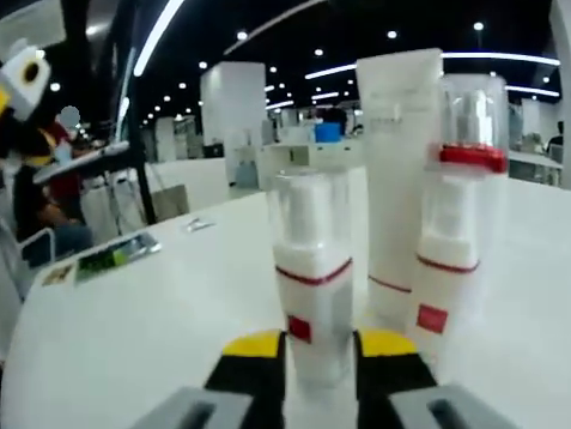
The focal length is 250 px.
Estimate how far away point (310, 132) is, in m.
3.20
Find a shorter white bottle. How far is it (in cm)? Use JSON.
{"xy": [311, 246], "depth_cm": 9.7}
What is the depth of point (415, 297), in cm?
10.7
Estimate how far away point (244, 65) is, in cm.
393.4
